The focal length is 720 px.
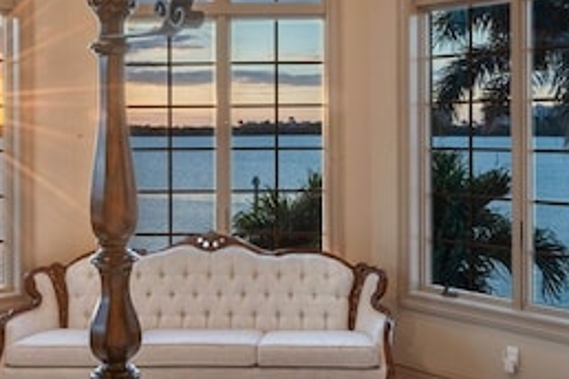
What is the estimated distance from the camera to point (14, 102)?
14.6 feet

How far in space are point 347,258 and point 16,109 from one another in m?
2.24

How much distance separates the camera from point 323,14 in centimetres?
450

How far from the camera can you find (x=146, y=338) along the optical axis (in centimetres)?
402

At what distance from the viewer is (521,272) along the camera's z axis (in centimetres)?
397

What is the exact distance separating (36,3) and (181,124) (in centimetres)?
117

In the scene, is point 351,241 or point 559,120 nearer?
point 559,120

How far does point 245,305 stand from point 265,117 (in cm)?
119

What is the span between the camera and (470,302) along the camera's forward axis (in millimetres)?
4155

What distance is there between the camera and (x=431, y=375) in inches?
170

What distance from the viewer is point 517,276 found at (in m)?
3.98

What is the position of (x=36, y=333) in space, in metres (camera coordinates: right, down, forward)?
(-1.40, 0.80, 4.19)

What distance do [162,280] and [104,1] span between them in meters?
2.59

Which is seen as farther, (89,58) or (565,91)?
(89,58)

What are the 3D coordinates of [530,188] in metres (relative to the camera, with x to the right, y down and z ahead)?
(1.35, -0.01, 3.95)

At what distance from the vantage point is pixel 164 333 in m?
4.12

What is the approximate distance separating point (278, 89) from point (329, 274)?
1.22 meters

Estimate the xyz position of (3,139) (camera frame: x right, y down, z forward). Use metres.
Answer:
(-1.72, -0.31, 4.46)

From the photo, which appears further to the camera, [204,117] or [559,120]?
[204,117]

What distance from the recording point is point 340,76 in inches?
176

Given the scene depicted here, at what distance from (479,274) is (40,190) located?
269cm
